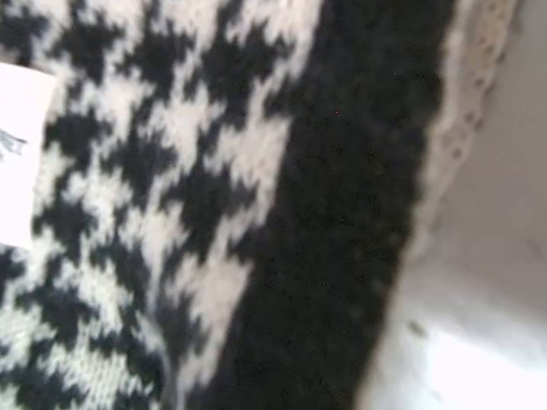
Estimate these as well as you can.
Of pixel [120, 8] and pixel [62, 168], which lies nearer to the camera?
Options: pixel [62, 168] | pixel [120, 8]

pixel [120, 8]

Camera distance of pixel [132, 2]?
Options: 20.9 cm | 11.4 cm | 6.2 cm | 38.6 cm

11.4 cm

I need the actual distance from pixel [62, 168] to pixel [250, 152], not the on-screen one.
Options: 3.1 cm | 11.1 cm | 5.9 cm | 21.1 cm

5.9 cm

